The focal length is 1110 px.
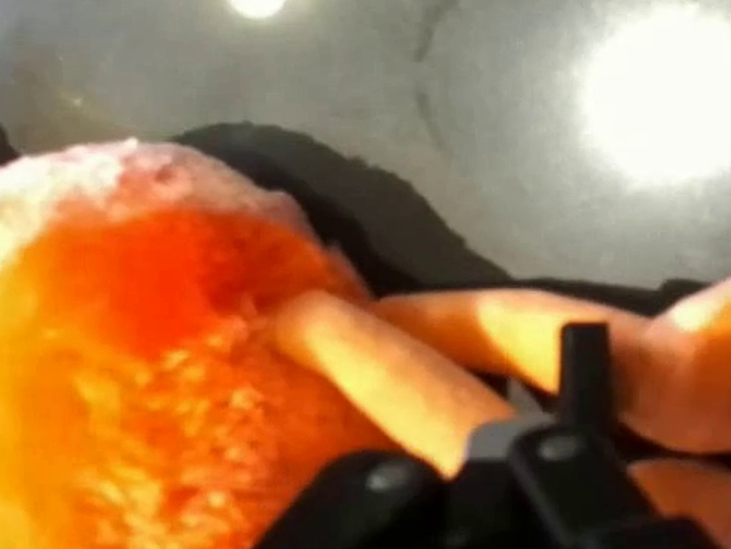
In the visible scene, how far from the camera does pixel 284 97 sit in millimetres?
210

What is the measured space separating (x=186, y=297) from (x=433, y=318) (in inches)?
1.50

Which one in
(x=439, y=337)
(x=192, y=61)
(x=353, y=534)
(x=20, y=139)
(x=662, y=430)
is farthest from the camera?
(x=20, y=139)

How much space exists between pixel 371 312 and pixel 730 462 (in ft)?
0.21

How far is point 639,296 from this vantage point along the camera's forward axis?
0.588 ft

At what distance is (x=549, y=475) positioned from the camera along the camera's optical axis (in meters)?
0.12

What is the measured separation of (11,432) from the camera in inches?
6.53

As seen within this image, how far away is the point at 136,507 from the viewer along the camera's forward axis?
0.16 m

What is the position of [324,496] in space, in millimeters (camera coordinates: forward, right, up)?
(117, -4, -23)

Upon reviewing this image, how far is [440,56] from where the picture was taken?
0.626 feet

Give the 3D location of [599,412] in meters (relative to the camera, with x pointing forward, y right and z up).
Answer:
(0.134, 0.029, -0.017)

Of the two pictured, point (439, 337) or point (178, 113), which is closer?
point (439, 337)

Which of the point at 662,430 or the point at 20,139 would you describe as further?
the point at 20,139

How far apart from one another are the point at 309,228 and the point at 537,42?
0.05 metres

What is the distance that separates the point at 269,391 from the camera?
169mm

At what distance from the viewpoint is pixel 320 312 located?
17.7 cm

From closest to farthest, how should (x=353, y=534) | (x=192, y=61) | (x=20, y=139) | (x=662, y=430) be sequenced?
(x=353, y=534), (x=662, y=430), (x=192, y=61), (x=20, y=139)

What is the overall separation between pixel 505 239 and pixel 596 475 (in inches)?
3.11

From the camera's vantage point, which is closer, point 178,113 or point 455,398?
point 455,398

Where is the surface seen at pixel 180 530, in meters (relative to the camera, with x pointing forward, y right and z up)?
(0.161, -0.025, -0.035)

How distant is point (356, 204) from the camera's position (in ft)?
0.68

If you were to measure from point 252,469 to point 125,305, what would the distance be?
0.03 metres

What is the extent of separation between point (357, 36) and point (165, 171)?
0.04 metres
